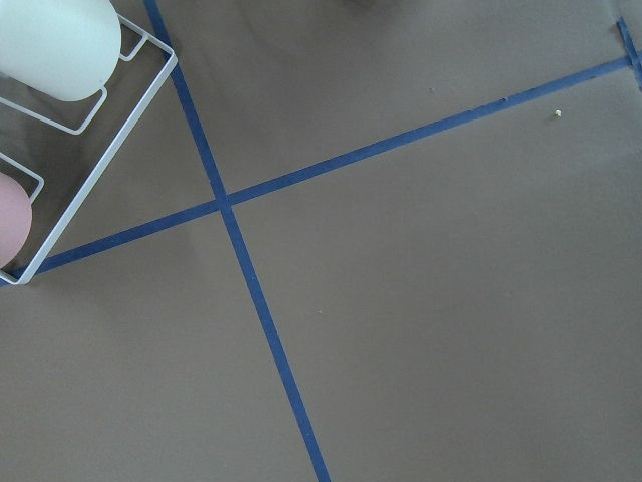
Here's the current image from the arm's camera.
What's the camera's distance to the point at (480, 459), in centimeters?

40.0

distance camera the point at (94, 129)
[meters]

0.385

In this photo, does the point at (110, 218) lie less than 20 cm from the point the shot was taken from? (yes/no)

No

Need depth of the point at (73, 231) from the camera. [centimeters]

38.0

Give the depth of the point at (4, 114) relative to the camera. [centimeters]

37.8

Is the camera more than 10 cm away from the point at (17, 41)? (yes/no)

Yes

